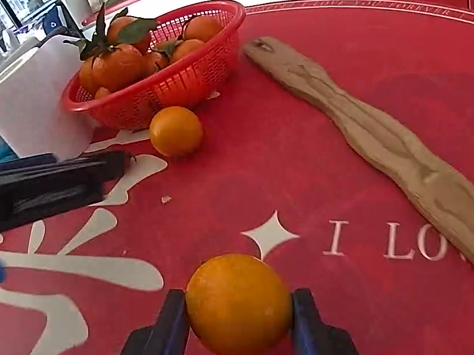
the red basket at (198, 74) is the destination; in depth from the camera, the orange at (240, 308) goes farther
In this shot, the vertical image direction of the red basket at (198, 74) with respect to the orange at (240, 308) is up.
